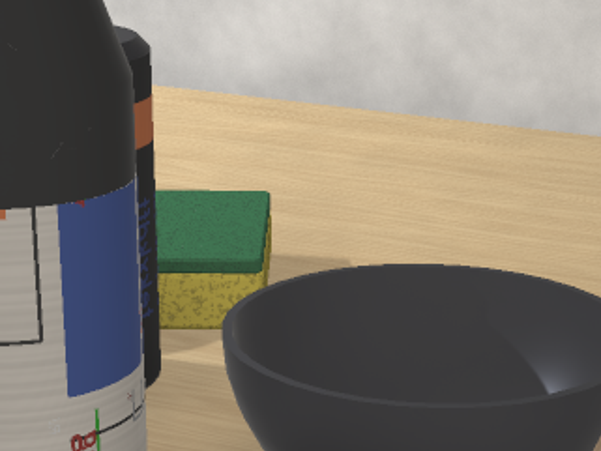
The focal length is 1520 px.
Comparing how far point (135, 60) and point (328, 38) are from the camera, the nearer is point (135, 60).
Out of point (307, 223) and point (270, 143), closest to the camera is point (307, 223).
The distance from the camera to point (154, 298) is 525 mm.
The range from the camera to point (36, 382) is 342 mm.
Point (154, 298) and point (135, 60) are 83 mm apart.
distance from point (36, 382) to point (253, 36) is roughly 698 mm
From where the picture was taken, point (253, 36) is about 1021 mm away.
